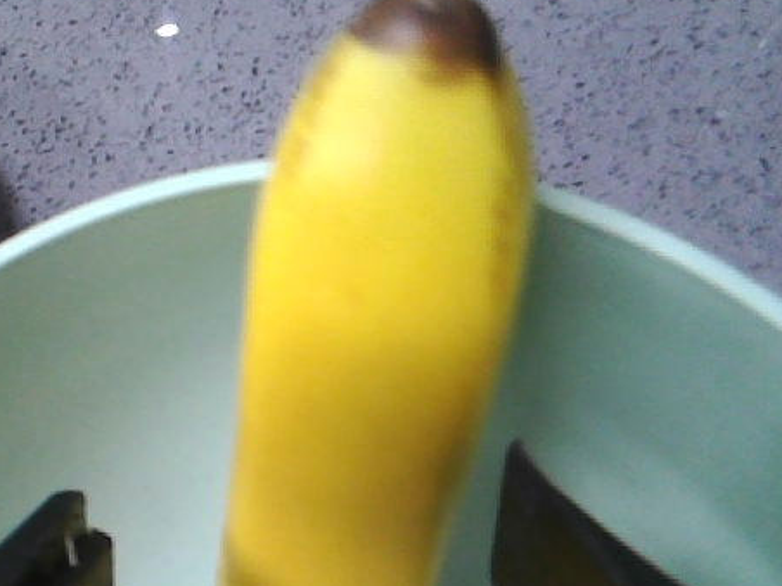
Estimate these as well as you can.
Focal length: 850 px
Please report the distance between the fingertips and the green bowl at (x=668, y=389).
=> About 0.071 meters.
